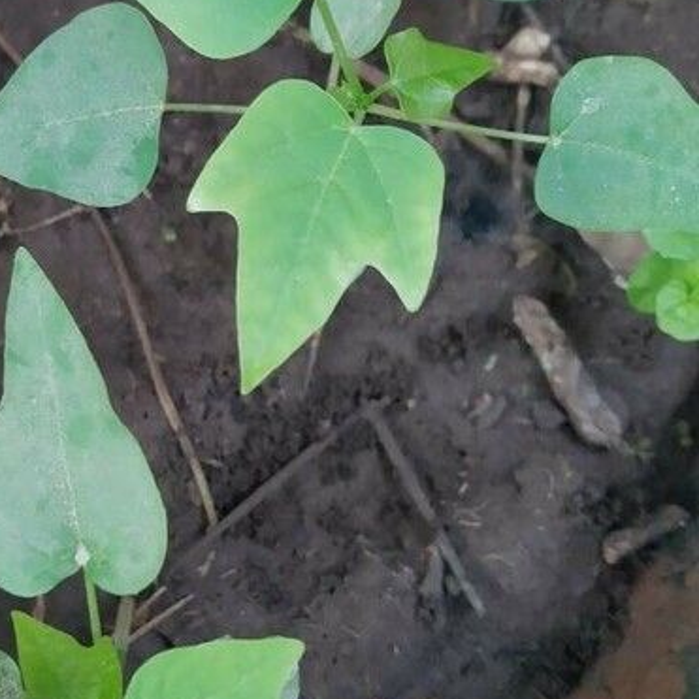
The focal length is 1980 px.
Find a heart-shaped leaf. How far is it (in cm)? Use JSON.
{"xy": [59, 464], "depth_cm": 33.2}
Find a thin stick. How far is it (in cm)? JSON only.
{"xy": [155, 368], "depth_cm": 40.1}
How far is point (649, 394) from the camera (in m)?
0.414
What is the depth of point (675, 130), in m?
0.330
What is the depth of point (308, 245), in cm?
29.8
